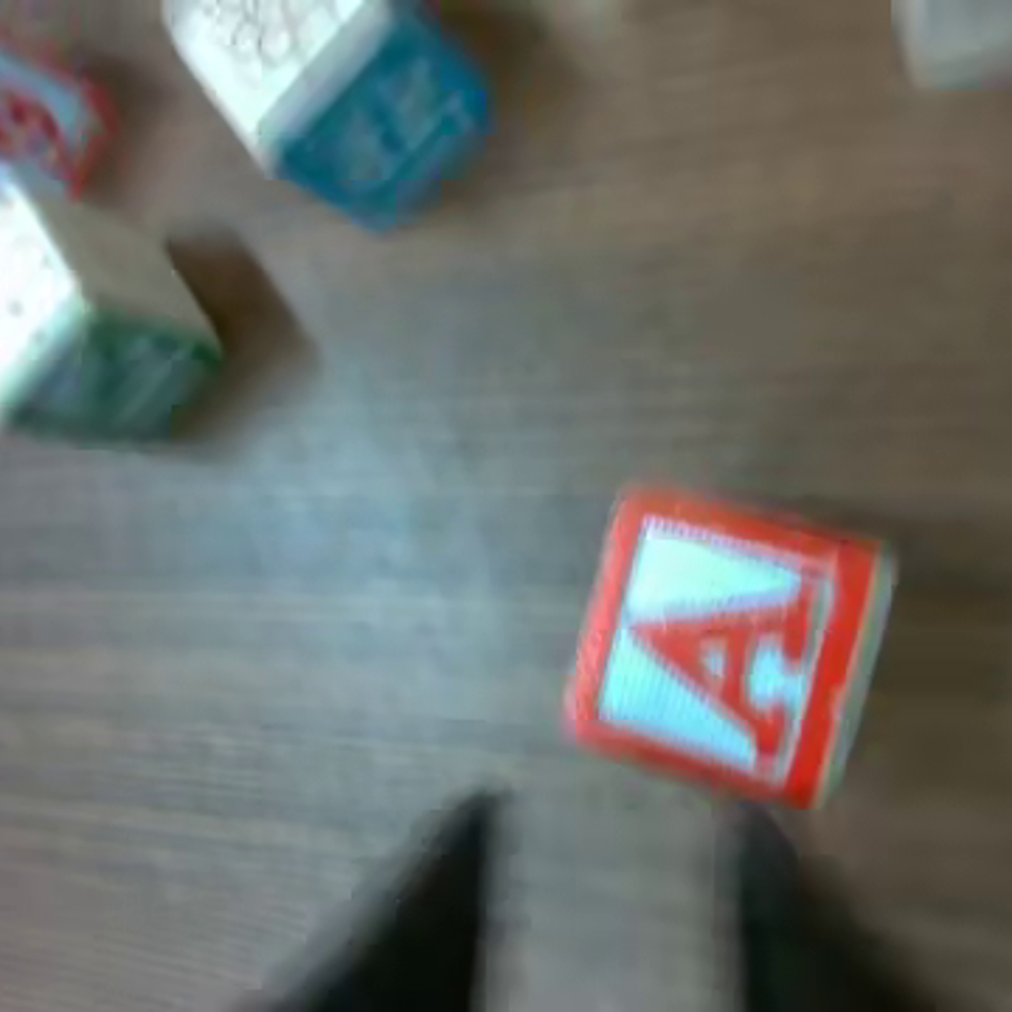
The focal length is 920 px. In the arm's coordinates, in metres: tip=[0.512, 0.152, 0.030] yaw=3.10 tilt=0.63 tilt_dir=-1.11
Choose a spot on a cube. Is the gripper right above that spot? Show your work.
Cube: at (743, 594)
Going straight down, the gripper lands at: (698, 775)
Gap right in the image ≈ 0.013 m
Gap up in the image ≈ 0.026 m
Image right, in the arm's axes = (cos(yaw), sin(yaw)) = (cos(3.10), sin(3.10)) = (-0.999, 0.042)
Image up, in the arm's axes = (-sin(yaw), cos(yaw)) = (-0.042, -0.999)
Move = gap right × image right + gap up × image up = 0.013 × (-0.999, 0.042) + 0.026 × (-0.042, -0.999) = (-0.014, -0.025) m
Goal = tip + move = (0.512, 0.152) + (-0.014, -0.025) = (0.498, 0.127) m
Length of the move = √((-0.014)² + (-0.025)²) = 0.029 m
Lined up (within 0.02 m)? 0.029 ≥ 0.02, so no
